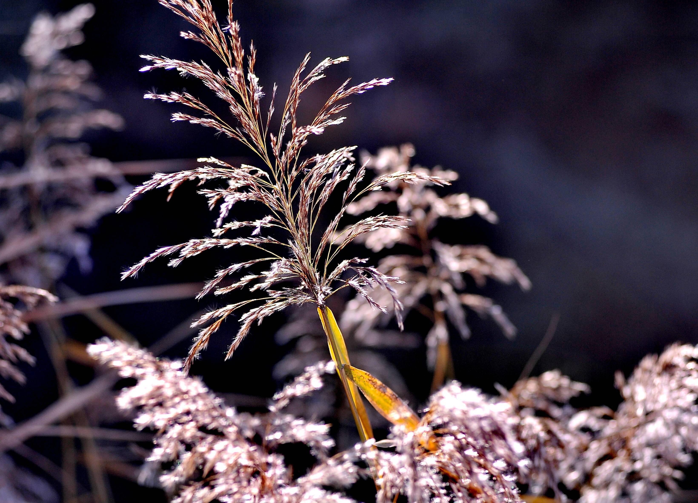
The camera is separated from the green-yellow leaf blade @ (382,398) by forty-six centimetres.
The green-yellow leaf blade @ (382,398) is roughly two centimetres across.
The direct distance between the green-yellow leaf blade @ (382,398) and the yellow stem @ (338,363) works out to four centimetres.
